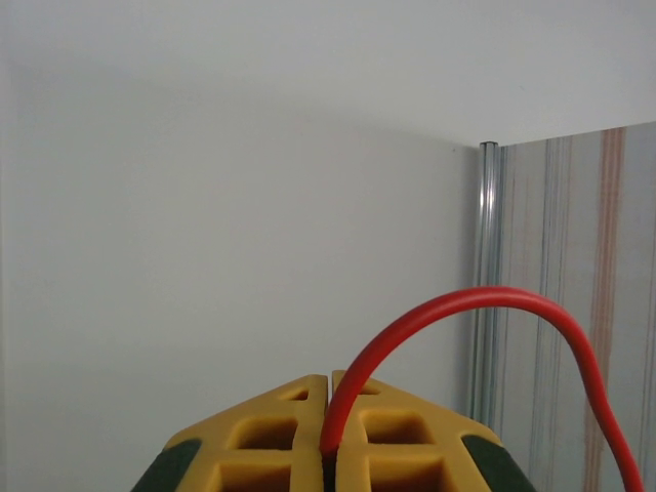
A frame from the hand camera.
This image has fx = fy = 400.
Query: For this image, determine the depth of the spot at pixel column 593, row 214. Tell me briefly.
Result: Somewhere near 74.9 cm.
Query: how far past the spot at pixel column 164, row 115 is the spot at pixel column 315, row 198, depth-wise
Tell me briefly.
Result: Around 13.9 cm, I think.
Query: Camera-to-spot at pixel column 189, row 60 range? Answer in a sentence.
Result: It's roughly 64.8 cm from the lens.
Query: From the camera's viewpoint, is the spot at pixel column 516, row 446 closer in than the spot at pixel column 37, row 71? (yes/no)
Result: no
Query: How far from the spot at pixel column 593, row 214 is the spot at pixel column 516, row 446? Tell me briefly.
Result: roughly 53.4 cm
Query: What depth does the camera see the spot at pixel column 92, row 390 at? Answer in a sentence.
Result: It's 61.8 cm away.
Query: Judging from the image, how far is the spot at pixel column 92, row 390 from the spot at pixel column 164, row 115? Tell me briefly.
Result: Best guess: 44.8 cm.
